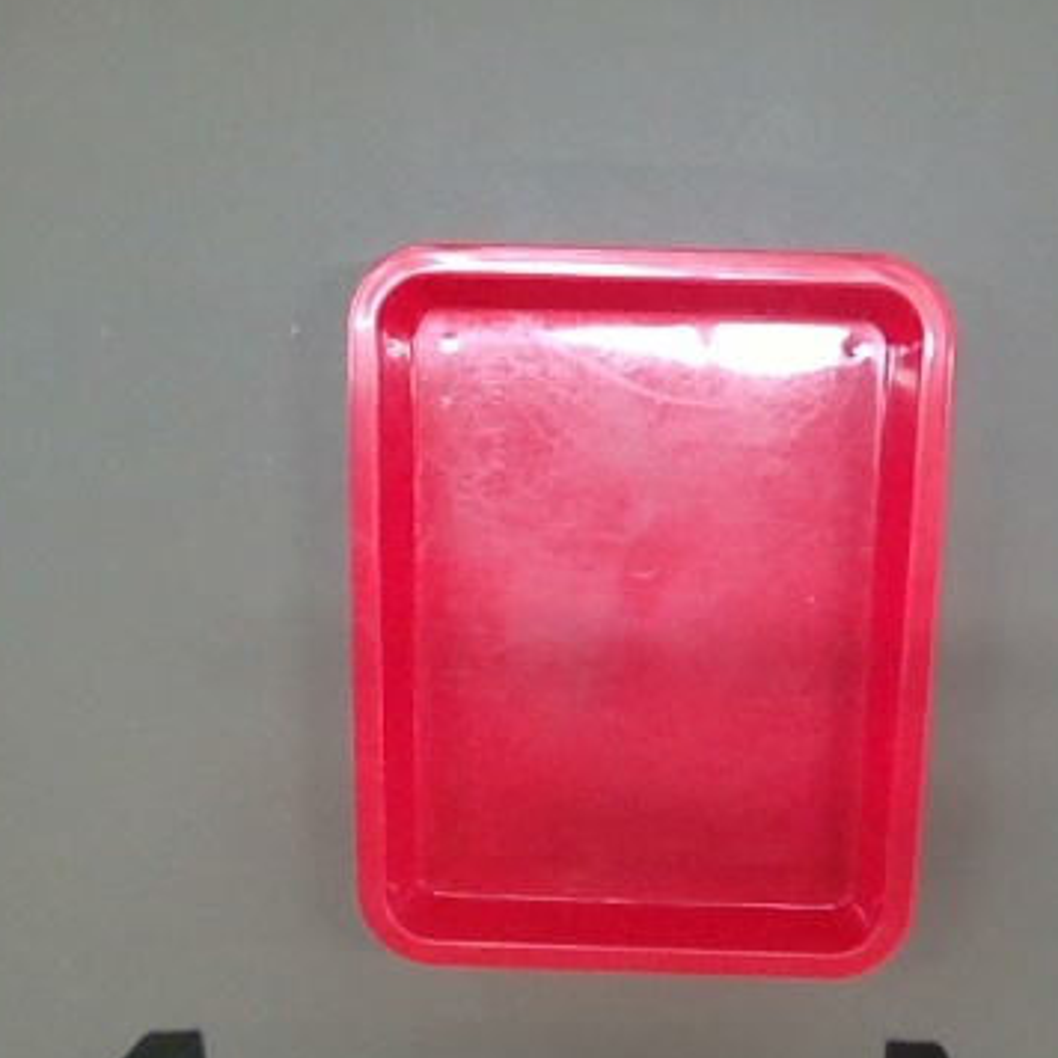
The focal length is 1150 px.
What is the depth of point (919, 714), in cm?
52.8
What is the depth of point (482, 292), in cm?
51.6
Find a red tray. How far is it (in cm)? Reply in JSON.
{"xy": [646, 471], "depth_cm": 53.9}
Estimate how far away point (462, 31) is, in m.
0.51
